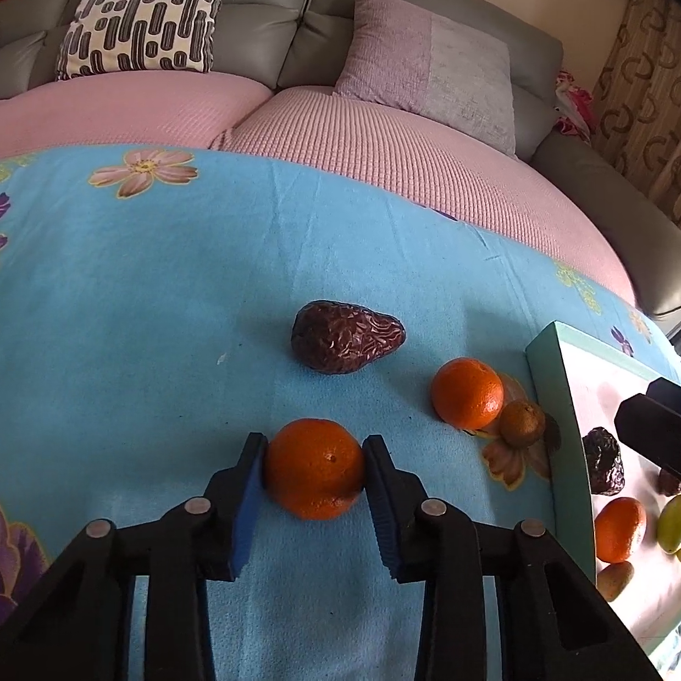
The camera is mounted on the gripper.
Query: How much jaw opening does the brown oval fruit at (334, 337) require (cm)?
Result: Maybe 3.0 centimeters.
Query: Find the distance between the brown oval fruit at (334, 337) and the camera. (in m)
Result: I'd say 0.135 meters.
